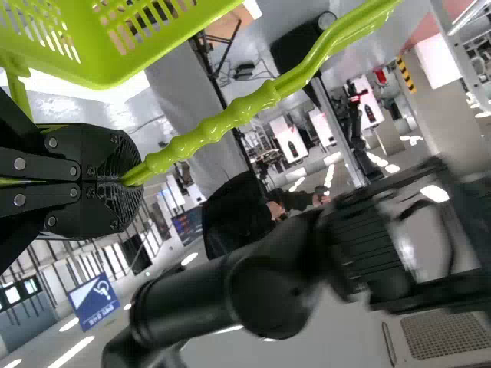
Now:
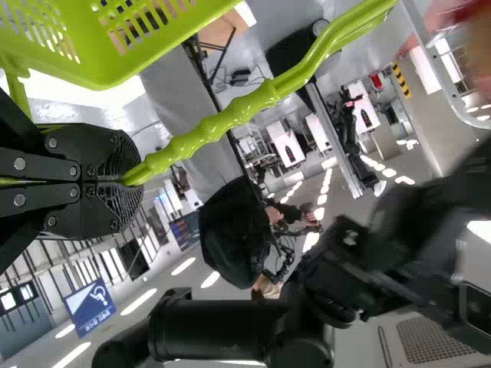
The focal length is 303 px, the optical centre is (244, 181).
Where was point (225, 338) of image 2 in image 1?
moved
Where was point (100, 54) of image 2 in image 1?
moved
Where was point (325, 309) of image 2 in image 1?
moved
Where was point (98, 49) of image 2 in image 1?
moved
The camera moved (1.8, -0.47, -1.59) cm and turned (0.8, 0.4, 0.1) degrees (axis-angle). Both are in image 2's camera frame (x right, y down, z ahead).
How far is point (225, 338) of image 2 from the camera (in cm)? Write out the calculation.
Same point in image 1: it moved, so can't triangulate
Depth by eye ≈ 35.6 cm
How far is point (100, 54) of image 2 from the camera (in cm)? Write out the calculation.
Same point in image 1: it moved, so can't triangulate
Depth by eye ≈ 35.2 cm
